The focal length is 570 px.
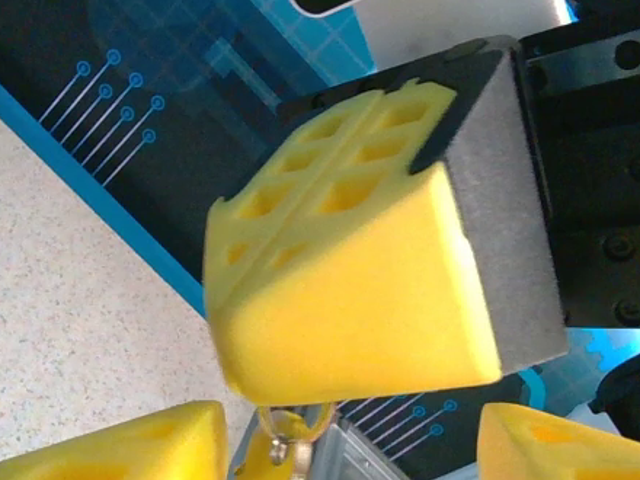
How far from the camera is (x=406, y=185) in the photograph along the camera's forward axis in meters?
0.079

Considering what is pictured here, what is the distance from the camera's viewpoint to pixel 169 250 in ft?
2.462

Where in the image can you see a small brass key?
[287, 437]

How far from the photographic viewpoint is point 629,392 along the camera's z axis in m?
0.397

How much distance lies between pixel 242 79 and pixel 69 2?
22.4cm

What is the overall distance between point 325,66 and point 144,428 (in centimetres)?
59.7

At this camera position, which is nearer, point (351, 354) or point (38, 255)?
point (351, 354)

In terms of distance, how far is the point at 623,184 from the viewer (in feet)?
0.373

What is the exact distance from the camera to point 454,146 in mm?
82

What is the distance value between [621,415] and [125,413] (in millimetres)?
414

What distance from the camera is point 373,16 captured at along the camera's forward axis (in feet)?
0.476

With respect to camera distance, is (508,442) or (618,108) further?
(618,108)

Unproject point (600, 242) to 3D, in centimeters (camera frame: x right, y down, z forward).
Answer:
(5.9, 0.0, 11.7)

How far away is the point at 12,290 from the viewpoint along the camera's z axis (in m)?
0.523

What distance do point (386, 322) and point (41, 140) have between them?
732 mm

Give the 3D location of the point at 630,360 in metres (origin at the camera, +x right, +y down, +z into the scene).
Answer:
(0.233, 0.090, 0.415)

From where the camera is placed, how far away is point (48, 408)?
476 mm

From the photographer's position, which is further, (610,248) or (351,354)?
(610,248)
